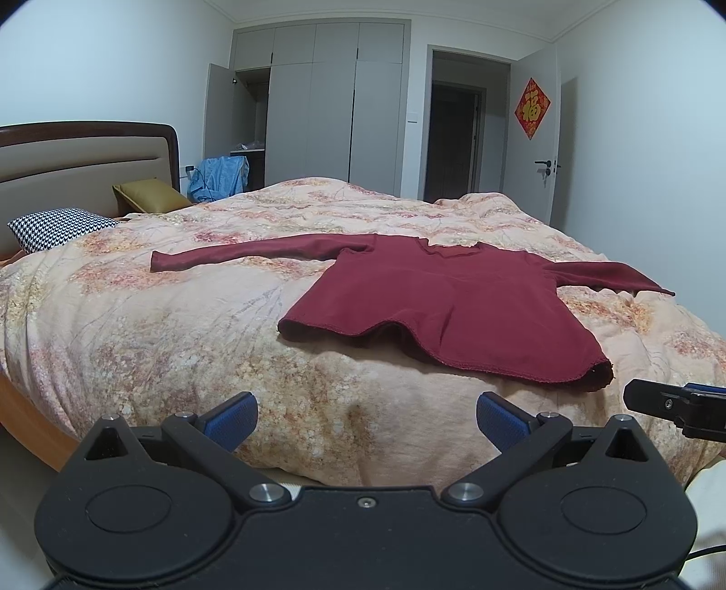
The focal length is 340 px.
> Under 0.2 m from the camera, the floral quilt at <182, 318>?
no
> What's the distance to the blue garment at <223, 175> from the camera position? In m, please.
approx. 2.546 m
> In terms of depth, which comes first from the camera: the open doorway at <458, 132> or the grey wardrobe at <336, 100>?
the grey wardrobe
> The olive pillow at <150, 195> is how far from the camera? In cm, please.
approx. 151.3 cm
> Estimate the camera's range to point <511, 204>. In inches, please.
approx. 56.3 in
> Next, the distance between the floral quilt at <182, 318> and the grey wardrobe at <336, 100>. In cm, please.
approx. 306.5 cm
